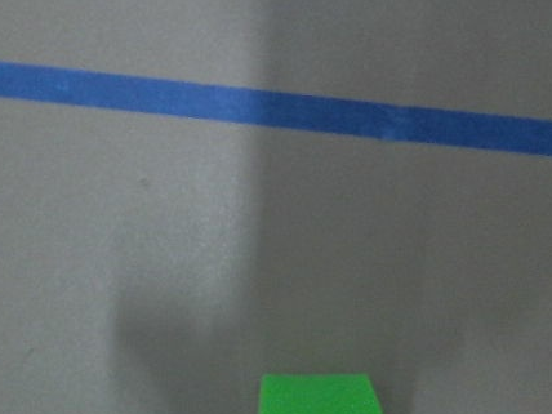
est. distance the surface at column 97, row 394 to the surface at column 146, row 292 - 3 cm
real distance the surface at column 191, row 53 to the surface at column 283, row 111 - 3 cm
the surface at column 366, row 279 depth from viewpoint - 18 cm
depth at the surface at column 191, row 53 - 17 cm
